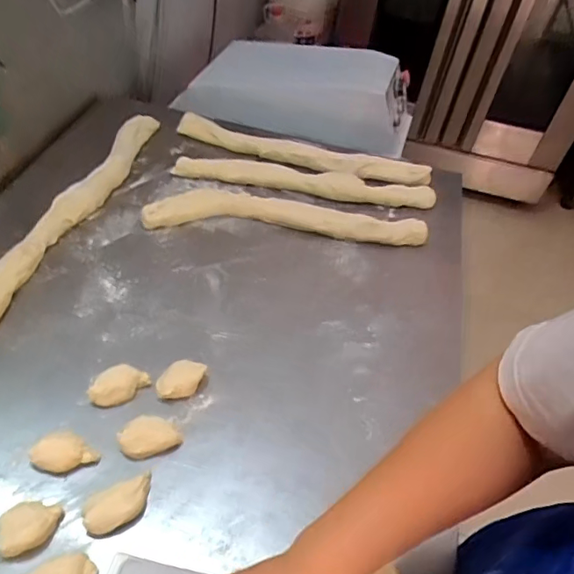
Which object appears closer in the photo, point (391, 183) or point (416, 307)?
point (416, 307)

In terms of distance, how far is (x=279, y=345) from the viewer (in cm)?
72.3

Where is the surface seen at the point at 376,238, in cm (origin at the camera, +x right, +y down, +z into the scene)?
(15.1, -8.3, 87.1)

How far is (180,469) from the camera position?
0.59 m

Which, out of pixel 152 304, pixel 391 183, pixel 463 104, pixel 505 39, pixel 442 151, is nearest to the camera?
pixel 152 304

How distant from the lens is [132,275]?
2.565 ft

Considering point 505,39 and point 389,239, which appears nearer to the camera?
point 389,239

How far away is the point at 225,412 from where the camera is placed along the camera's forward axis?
643 mm

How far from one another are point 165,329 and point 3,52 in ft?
1.70

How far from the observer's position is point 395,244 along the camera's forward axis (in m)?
0.87

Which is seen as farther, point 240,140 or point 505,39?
point 505,39

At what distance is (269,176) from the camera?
0.96 meters

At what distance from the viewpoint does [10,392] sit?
25.65 inches

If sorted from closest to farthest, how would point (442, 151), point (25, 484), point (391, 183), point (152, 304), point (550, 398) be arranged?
point (550, 398) → point (25, 484) → point (152, 304) → point (391, 183) → point (442, 151)

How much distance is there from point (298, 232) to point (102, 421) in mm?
434

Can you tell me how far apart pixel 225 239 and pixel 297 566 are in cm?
56.8

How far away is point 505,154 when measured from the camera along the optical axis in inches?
85.85

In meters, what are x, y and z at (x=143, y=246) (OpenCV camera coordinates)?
(-0.228, -0.065, 0.815)

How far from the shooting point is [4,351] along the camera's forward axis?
0.68m

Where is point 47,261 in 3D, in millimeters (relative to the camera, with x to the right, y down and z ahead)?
(-369, -39, 790)

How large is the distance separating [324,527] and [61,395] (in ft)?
1.34

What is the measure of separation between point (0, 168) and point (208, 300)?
1.388 feet

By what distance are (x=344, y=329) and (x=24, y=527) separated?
0.46 metres
